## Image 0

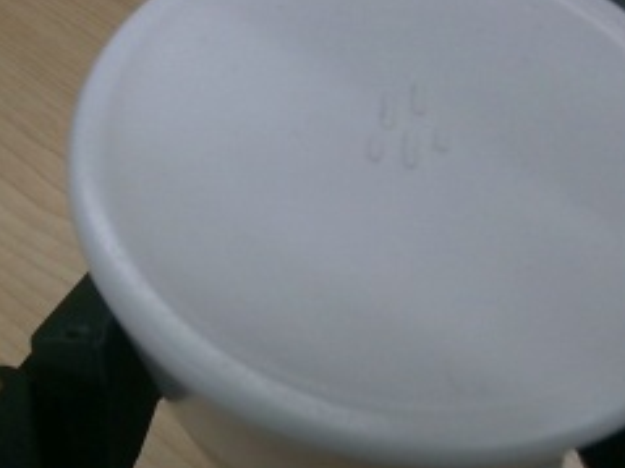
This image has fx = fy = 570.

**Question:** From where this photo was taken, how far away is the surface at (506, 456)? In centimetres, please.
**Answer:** approx. 5.4 centimeters

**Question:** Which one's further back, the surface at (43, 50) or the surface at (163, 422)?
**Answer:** the surface at (43, 50)

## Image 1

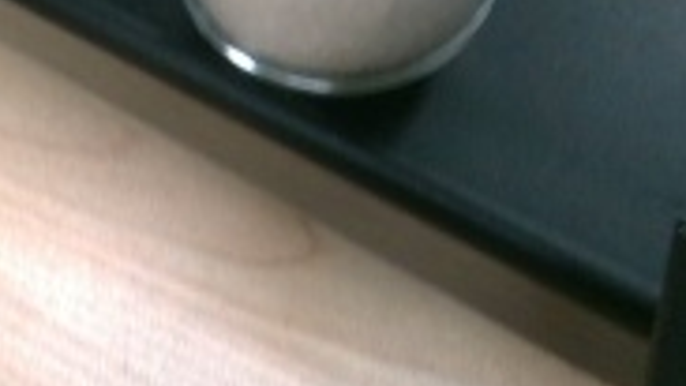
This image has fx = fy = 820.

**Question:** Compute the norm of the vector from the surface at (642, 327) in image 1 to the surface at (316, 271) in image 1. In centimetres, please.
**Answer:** approx. 5.3 centimeters

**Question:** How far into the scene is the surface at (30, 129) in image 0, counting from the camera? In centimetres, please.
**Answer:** approx. 21.3 centimeters

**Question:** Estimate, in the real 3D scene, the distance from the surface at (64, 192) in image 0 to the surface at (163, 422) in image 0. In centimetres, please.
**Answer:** approx. 9.0 centimeters

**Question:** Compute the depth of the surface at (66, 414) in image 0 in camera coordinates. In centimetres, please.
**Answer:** approx. 6.8 centimeters

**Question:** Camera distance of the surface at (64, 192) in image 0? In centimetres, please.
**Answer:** approx. 19.9 centimeters

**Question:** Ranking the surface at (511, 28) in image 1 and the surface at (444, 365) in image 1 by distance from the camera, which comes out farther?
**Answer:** the surface at (511, 28) in image 1

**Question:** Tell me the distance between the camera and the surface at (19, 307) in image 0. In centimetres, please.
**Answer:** approx. 17.8 centimeters

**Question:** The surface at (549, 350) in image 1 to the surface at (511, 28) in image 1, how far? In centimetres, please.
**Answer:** approx. 6.4 centimeters

